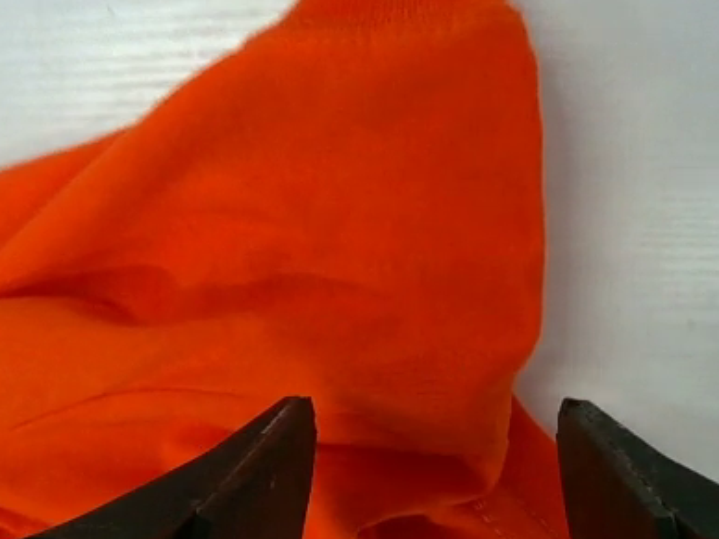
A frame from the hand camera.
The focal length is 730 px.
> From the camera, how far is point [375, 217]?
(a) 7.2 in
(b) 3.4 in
(a)
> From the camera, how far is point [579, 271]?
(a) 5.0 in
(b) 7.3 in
(b)
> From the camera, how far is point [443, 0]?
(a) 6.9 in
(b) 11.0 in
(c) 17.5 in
(a)
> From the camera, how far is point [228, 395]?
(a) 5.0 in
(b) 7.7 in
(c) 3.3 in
(b)
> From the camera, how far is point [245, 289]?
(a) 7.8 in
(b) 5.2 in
(a)
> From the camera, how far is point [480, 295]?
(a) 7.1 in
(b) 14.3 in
(a)
